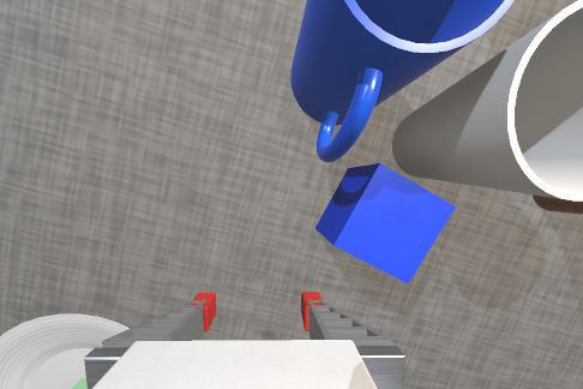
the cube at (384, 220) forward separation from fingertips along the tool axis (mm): 14
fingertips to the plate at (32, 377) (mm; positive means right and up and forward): [-204, -98, 60]
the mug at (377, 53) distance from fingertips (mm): 134
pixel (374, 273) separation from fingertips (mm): 126
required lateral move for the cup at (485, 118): right
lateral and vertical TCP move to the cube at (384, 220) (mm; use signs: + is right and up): [79, 48]
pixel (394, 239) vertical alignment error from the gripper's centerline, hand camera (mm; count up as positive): 35
